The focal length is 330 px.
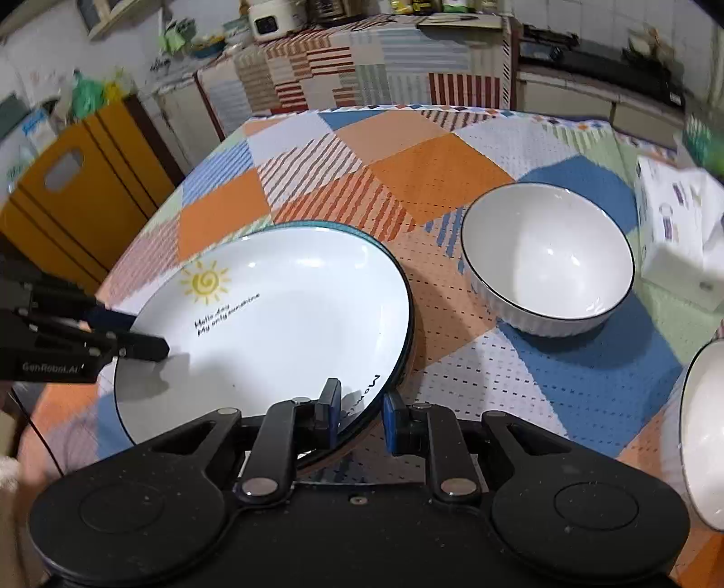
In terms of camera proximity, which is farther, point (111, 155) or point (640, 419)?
point (111, 155)

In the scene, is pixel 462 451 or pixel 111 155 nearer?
pixel 462 451

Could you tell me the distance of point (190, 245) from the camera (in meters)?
0.35

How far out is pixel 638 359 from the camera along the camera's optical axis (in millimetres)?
178

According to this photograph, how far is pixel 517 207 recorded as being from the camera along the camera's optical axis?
0.728 ft

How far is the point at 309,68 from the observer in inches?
40.96

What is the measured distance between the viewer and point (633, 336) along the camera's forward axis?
0.617ft

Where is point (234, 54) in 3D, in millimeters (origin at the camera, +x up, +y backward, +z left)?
(1176, -1110, 564)

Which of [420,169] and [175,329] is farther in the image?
[420,169]

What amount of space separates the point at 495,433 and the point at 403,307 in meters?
0.10

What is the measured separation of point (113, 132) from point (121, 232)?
0.21 metres

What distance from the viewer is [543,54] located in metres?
0.74

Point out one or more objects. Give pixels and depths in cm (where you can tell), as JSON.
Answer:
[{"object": "tissue pack", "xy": [679, 227]}, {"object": "ribbed white bowl", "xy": [548, 262], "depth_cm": 22.5}]

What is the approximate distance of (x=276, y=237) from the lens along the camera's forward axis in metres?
0.23

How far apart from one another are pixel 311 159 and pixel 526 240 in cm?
28.5

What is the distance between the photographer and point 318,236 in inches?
8.79

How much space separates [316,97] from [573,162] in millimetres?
1186

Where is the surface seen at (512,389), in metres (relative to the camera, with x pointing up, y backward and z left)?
(-0.047, -0.196, -0.098)
